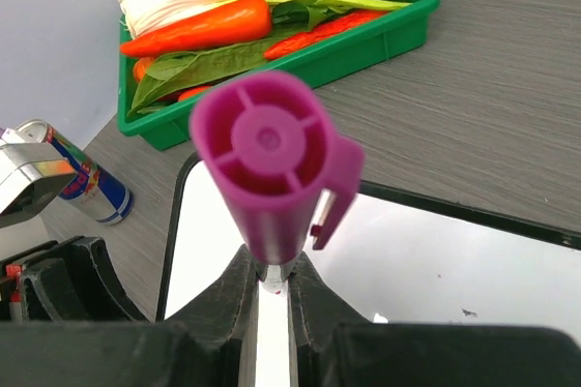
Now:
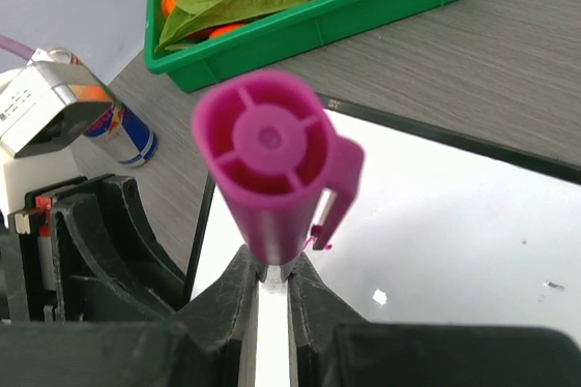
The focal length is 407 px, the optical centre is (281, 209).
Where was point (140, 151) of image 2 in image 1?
[117, 209]
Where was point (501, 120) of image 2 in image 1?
[448, 159]
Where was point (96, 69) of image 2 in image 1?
[72, 135]
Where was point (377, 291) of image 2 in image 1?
hidden
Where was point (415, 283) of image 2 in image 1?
hidden
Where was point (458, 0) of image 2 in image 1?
[402, 54]
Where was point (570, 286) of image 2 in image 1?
[484, 311]
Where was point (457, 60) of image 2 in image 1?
[405, 107]
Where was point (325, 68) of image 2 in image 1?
hidden
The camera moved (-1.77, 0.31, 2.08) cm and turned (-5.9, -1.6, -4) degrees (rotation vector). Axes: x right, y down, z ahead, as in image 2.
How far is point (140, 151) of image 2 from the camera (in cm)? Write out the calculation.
In image 1: (117, 209)
Lens distortion: small
Without the rotation = (117, 209) rotated by (5.9, 1.6, 4) degrees = (131, 156)
Disparity in x = 131 − 140 = -9 px, too small to triangulate
Depth ≈ 43.4 cm
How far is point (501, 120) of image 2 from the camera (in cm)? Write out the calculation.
In image 1: (448, 159)
Lens distortion: small
Without the rotation = (448, 159) rotated by (5.9, 1.6, 4) degrees = (469, 128)
Disparity in x = 469 − 501 = -32 px
Pixels from centre = 469 − 281 = 188 px
Depth = (focal length × move right − pixels from centre × move ahead) / disparity = (407 × (-1.77) − 188 × 2.08) / (-32) = (-720.39 − 391.04) / (-32) = -1111.43 / (-32) = 34.7 cm
